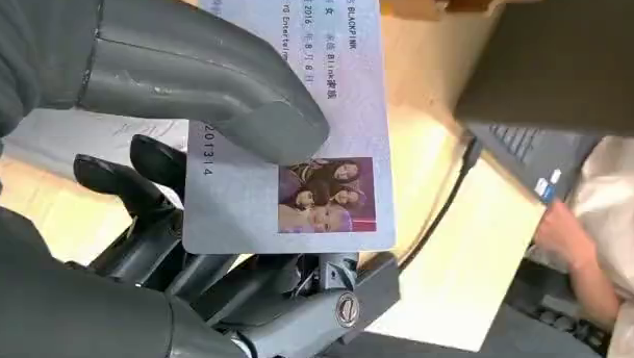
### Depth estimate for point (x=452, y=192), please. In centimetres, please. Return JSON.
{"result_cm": 42.1}

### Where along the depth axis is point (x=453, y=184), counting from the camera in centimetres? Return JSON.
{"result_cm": 42.5}

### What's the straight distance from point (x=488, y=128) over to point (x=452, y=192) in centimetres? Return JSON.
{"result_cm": 6.6}

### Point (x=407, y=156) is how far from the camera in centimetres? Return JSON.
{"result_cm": 37.6}

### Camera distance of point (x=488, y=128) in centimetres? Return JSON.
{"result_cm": 40.7}

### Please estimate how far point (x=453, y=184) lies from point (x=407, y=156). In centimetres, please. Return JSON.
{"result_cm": 7.6}

